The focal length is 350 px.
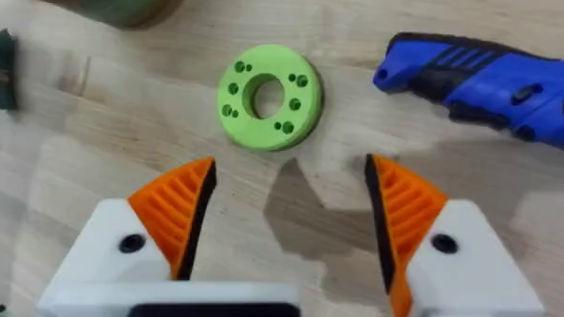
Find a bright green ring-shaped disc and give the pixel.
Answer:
(270, 97)

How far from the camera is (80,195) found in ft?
1.215

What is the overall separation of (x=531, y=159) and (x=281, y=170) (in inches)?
7.07

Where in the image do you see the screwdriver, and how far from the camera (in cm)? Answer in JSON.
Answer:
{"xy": [489, 81], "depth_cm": 21.1}

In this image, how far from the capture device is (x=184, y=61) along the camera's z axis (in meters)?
0.334

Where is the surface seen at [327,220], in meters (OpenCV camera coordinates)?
(0.036, 0.050, 0.280)

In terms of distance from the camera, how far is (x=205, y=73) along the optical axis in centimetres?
32.5

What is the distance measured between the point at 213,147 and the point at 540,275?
264mm

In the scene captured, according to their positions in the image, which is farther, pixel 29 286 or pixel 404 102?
pixel 29 286

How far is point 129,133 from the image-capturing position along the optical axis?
0.352m

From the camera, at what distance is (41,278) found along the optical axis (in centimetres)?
38.4

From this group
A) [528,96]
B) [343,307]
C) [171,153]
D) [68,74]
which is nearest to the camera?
[528,96]

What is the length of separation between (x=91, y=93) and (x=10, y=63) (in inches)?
5.55

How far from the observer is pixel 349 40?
281 millimetres

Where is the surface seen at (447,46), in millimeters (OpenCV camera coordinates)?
(108, -73, 225)

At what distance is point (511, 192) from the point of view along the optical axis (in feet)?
0.783

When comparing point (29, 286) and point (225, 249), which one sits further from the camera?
point (29, 286)

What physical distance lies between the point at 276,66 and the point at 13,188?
354 mm

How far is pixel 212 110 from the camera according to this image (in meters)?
0.321
